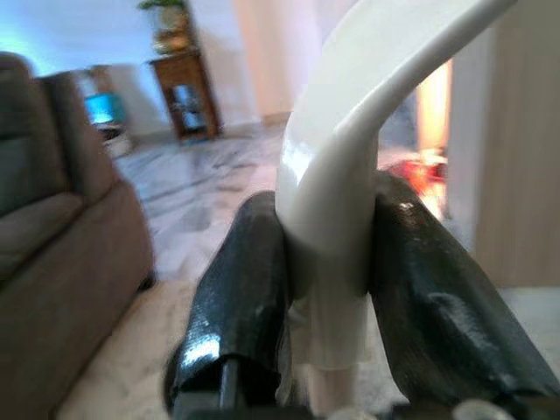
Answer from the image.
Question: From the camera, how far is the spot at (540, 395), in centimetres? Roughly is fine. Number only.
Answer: 7

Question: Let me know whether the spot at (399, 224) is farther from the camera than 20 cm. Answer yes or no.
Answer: No

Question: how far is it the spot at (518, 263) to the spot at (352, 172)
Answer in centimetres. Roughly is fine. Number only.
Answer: 118

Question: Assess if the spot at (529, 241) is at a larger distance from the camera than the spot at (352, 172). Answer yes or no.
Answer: Yes

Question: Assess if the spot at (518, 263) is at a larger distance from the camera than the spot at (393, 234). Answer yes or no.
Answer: Yes

